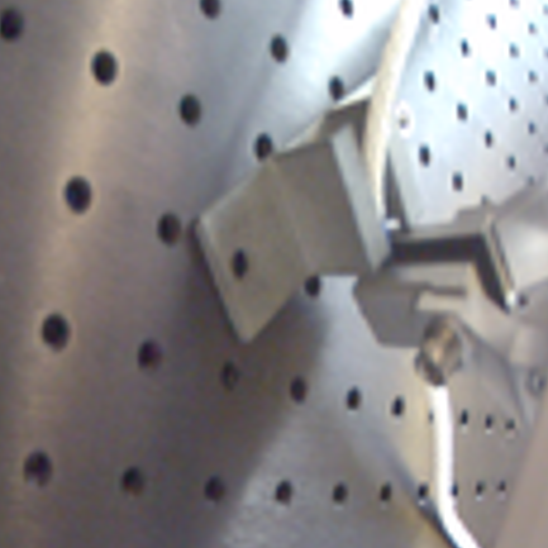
Prompt: Tell me which of the spot at pixel 35,259 and the spot at pixel 359,202 sits nearer to the lens.
Options: the spot at pixel 359,202 | the spot at pixel 35,259
Response: the spot at pixel 35,259

Prompt: Tell me which of the spot at pixel 83,426 and the spot at pixel 250,483 sits nearer to the lens.
Options: the spot at pixel 83,426 | the spot at pixel 250,483
Response: the spot at pixel 83,426

Prompt: Tell me which of the spot at pixel 102,321 and the spot at pixel 393,497 sits nearer to the lens.
Options: the spot at pixel 393,497 | the spot at pixel 102,321
Response: the spot at pixel 102,321

Prompt: What distance separates the spot at pixel 64,397 from the camera?
Options: 11 centimetres | 5 centimetres
Response: 11 centimetres

Prompt: Measure the spot at pixel 35,259 to the spot at pixel 102,321, straight line. Round it.
Response: 2 centimetres

Prompt: Could you tell me how far apart the spot at pixel 393,497 and the spot at pixel 83,426 really are?
Options: 12 centimetres | 95 centimetres | 24 centimetres | 48 centimetres
Response: 12 centimetres

